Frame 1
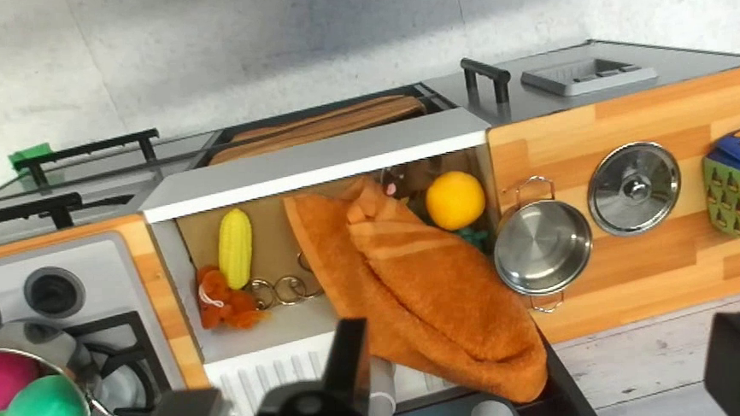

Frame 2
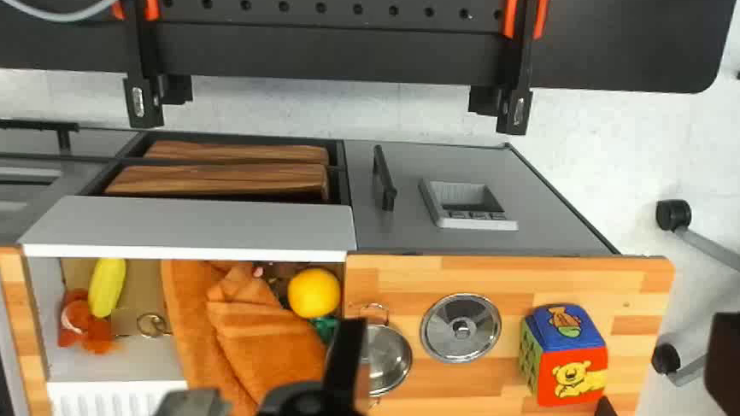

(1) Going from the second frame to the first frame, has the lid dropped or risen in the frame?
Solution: risen
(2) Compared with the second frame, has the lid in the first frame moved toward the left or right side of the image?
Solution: right
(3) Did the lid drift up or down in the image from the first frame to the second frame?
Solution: down
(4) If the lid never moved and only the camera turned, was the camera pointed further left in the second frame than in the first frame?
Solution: no
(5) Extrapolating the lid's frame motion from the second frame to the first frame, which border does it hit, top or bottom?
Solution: top
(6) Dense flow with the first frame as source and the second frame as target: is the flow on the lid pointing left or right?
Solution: left
